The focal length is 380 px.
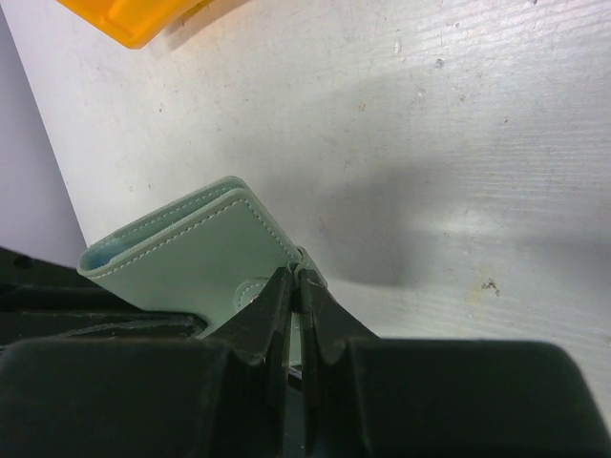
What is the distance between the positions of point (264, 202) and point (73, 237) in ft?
1.949

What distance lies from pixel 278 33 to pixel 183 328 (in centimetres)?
16.4

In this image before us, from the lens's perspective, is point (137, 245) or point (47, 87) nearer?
point (137, 245)

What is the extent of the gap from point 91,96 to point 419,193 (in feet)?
1.358

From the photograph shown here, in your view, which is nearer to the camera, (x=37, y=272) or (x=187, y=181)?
(x=37, y=272)

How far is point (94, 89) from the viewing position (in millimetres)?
414

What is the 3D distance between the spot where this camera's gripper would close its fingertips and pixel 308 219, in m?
0.097

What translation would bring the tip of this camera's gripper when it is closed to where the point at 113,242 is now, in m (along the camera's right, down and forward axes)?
(-0.074, -0.013, 0.001)

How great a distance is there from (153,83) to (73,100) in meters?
0.227

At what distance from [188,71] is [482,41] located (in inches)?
8.40

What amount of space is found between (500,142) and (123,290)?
162mm

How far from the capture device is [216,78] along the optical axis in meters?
0.261

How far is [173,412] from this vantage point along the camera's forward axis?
2.9cm

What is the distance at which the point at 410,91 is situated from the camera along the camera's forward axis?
0.168 m

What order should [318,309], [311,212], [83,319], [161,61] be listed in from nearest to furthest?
[318,309] < [83,319] < [311,212] < [161,61]

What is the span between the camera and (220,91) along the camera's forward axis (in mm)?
263

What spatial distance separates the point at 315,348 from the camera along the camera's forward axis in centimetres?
7.3

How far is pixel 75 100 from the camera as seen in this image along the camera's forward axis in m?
0.470

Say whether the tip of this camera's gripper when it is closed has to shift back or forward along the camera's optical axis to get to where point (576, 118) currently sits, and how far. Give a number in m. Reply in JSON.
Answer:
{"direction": "back", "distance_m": 0.020}

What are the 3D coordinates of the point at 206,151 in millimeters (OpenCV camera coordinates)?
(-77, -61, 300)

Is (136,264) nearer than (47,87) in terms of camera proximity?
Yes

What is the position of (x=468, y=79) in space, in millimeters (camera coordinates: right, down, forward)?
(66, -59, 150)

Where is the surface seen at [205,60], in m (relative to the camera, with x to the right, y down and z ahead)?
(-0.069, -0.117, 0.262)

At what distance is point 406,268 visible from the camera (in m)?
0.201

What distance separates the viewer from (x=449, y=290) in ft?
0.615

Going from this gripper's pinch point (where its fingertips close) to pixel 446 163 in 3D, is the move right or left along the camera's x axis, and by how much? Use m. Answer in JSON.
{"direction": "right", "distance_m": 0.067}

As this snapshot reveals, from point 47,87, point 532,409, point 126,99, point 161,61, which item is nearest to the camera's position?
point 532,409
